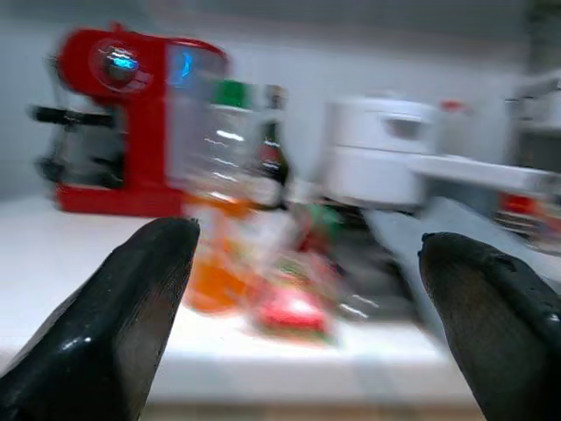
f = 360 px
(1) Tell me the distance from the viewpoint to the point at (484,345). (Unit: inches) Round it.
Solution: About 3 in.
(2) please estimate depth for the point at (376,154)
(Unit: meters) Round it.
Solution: About 0.56 m.
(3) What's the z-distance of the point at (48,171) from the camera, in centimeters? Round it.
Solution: About 60 cm.
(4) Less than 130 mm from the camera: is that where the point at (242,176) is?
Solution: No.
